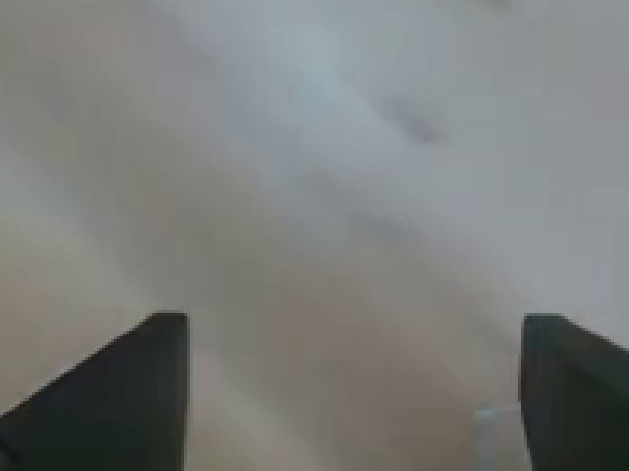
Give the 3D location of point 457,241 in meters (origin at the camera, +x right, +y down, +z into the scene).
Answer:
(0.023, 0.001, 0.154)

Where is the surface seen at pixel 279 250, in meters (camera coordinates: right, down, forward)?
(-0.006, 0.002, 0.150)

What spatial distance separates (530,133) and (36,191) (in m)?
0.080

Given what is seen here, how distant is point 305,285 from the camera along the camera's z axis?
15.0 cm

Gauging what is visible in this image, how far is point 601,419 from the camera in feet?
0.287

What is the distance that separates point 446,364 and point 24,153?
7.4cm

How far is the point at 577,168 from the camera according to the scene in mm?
158

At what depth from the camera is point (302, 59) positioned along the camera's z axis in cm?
15.3

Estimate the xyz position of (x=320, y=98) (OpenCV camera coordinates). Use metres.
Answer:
(0.001, -0.022, 0.153)

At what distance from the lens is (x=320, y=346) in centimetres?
14.9

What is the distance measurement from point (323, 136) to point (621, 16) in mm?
56

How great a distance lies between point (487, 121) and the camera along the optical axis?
157mm

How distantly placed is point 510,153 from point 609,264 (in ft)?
0.079

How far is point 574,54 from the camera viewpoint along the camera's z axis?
0.526 feet

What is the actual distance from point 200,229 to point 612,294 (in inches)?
2.66

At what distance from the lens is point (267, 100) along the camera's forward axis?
15.2cm

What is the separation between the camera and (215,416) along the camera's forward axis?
146 millimetres

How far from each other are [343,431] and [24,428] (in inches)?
3.15
